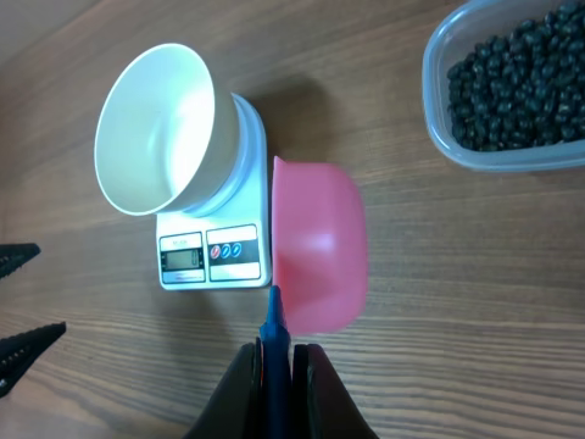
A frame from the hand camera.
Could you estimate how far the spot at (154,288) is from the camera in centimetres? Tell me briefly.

Close to 48.8 cm.

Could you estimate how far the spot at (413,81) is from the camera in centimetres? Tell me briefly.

Close to 35.3 cm.

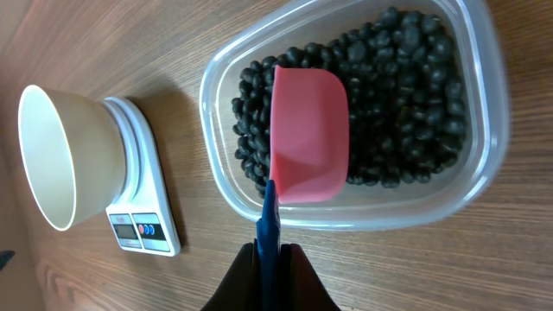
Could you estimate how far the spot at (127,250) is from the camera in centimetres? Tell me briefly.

Close to 46.4 cm.

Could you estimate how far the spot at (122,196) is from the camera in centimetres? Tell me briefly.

Close to 34.9 cm.

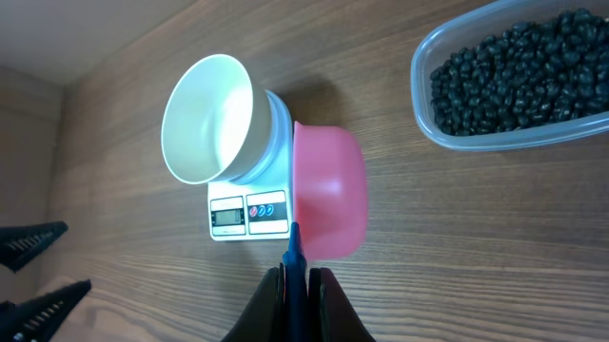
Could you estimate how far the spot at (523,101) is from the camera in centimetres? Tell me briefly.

Close to 24.9 cm.

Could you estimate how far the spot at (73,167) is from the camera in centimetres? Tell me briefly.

Close to 81.0 cm.

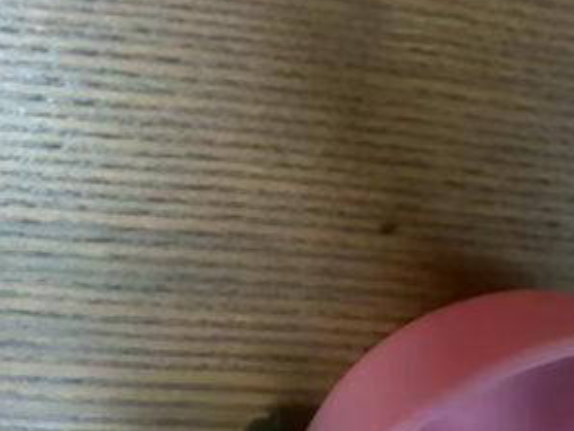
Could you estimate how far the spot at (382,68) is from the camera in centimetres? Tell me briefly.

Close to 9.4 cm.

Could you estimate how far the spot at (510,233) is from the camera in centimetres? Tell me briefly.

Close to 10.0 cm.

